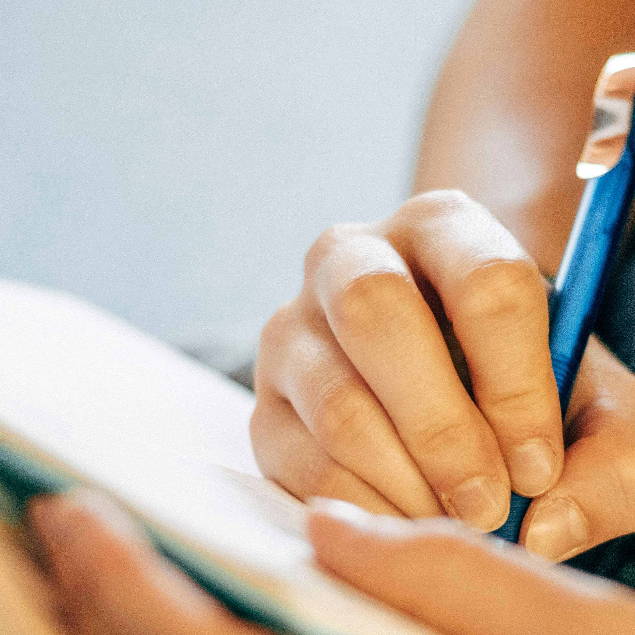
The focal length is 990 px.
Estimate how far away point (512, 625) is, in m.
0.131
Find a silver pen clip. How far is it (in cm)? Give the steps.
Pixel: (613, 111)
Endpoints: (588, 178), (634, 53)
Apparent size = √((634 - 588)² + (178 - 53)²) = 133 px
Real size ≈ 3.1 cm
Depth = focal length · real size / apparent size = 990 · 3.1 / 133 = 23.1 cm
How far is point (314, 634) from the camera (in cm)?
11.5
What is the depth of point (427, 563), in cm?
13.7
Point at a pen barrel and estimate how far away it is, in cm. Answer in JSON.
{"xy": [597, 251], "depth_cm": 23.0}
